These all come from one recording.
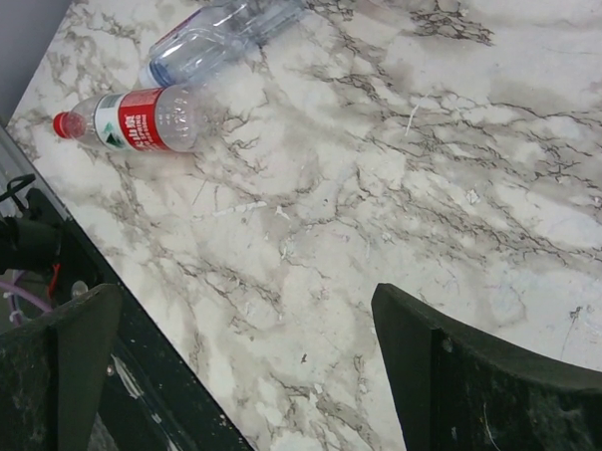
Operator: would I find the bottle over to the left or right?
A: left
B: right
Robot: A: left
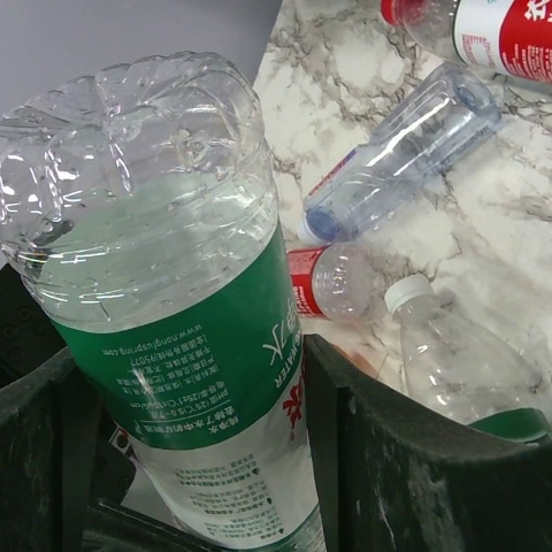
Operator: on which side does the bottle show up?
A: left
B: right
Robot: B: right
